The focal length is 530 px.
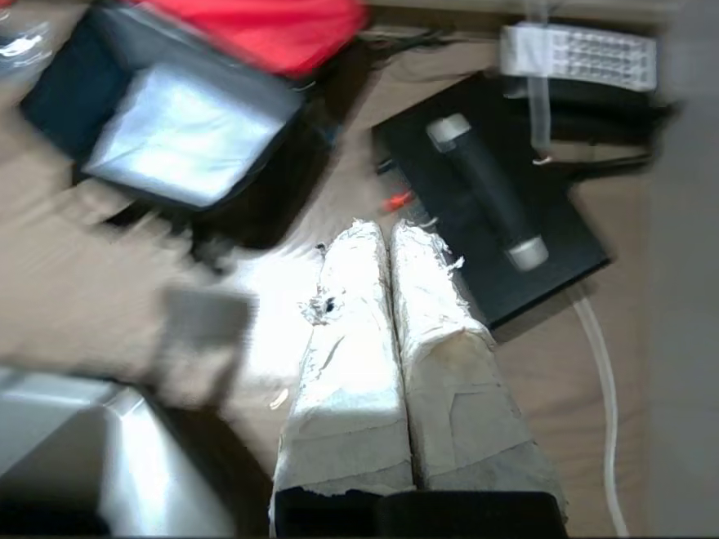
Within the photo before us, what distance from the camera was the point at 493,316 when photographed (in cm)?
58.1

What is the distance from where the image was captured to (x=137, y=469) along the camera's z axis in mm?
444

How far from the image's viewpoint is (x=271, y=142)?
612mm

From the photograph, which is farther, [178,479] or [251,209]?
[251,209]

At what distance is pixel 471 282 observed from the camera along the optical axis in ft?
1.932

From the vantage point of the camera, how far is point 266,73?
0.654 metres

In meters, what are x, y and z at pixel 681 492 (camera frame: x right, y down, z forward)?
(0.386, 0.269, 0.638)

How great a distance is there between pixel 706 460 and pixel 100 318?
2.569 ft

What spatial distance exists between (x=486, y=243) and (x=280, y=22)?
0.387 m

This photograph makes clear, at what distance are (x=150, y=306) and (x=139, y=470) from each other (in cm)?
33.3

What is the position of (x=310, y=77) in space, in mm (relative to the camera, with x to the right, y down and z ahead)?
(-62, -242, 660)

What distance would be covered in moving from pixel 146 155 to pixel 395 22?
425mm

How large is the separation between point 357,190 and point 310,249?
0.362 feet

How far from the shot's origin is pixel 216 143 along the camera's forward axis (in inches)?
30.51

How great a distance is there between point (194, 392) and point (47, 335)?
228 mm

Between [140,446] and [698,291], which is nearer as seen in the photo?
[140,446]

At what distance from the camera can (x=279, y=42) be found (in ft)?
2.175

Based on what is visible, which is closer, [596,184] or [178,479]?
[178,479]

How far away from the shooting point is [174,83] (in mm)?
788

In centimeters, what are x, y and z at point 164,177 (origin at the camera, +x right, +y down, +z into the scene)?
(-28.9, -13.6, 76.5)

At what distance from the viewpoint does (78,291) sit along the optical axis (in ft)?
2.415
